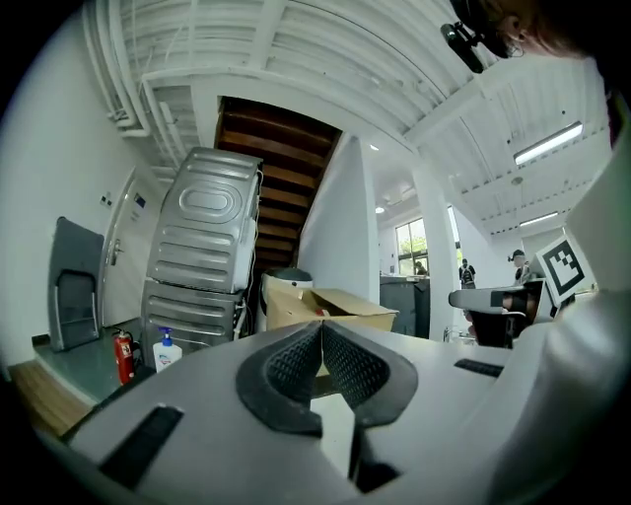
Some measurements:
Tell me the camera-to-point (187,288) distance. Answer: 57.2 cm.
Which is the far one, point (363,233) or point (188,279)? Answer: The more distant is point (363,233).
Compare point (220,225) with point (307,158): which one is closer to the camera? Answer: That's point (220,225).
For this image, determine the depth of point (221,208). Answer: Somewhere near 70.2 cm.
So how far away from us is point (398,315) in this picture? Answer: 111.4 cm, roughly.
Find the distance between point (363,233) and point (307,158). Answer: Around 109.7 cm, point to point.
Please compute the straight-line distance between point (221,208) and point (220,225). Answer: The distance is about 9.5 cm.
